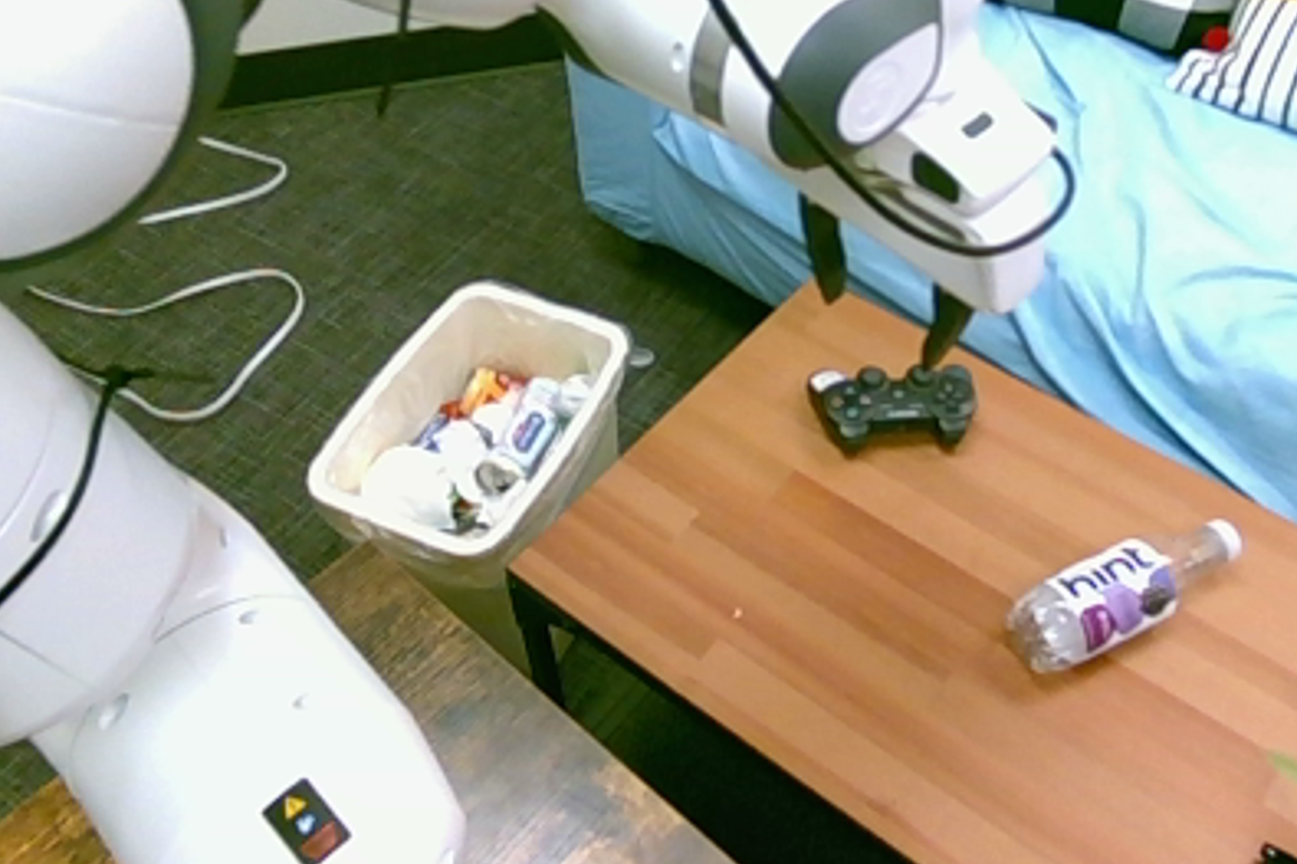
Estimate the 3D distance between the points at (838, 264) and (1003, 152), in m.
0.20
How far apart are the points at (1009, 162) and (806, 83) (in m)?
0.15
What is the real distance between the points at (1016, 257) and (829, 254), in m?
0.17
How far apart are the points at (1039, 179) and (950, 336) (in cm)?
13.6
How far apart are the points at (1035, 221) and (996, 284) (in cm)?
3.9
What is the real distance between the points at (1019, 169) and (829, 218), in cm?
17.4
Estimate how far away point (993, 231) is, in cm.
65.7
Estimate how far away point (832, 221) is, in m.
0.80
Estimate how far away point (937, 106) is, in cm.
64.9
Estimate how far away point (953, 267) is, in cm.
71.1
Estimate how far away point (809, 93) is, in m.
0.55
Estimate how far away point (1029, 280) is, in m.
0.69
